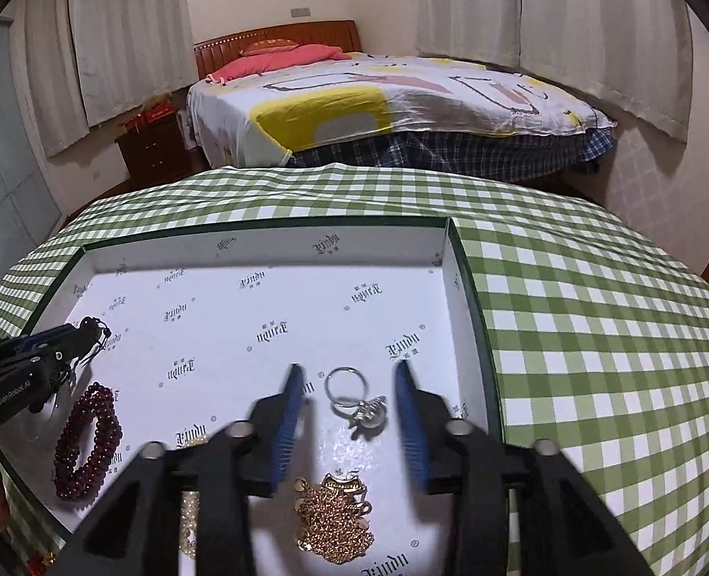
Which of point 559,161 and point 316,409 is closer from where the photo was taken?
point 316,409

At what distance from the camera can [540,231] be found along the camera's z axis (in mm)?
213

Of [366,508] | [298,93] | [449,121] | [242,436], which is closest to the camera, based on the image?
[242,436]

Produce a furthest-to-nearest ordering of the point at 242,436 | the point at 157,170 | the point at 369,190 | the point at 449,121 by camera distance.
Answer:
the point at 157,170
the point at 449,121
the point at 369,190
the point at 242,436

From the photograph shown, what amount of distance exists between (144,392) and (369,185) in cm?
29.2

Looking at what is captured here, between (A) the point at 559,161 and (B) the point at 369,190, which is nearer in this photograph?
(B) the point at 369,190

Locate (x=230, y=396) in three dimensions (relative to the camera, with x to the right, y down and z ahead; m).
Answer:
(-0.062, 0.055, 0.135)

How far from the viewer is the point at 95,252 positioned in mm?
206

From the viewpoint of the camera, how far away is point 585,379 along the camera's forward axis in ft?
0.412

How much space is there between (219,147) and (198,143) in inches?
47.71

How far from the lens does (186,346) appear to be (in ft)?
0.516

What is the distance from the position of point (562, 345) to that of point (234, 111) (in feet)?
1.684

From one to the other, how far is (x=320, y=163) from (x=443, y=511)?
0.442 m

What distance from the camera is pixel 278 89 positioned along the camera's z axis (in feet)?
1.518

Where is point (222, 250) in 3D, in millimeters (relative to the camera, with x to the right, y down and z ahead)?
(-94, -27, 198)

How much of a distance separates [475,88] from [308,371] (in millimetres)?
799

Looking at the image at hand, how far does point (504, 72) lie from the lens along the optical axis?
3.609 ft

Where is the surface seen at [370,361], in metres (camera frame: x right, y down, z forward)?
(0.008, 0.036, 0.146)

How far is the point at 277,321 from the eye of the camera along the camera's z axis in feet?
0.548

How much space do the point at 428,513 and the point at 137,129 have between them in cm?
222.3

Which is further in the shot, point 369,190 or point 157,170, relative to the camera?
point 157,170

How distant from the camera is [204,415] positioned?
12.7 centimetres

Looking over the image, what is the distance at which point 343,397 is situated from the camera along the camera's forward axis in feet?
0.437
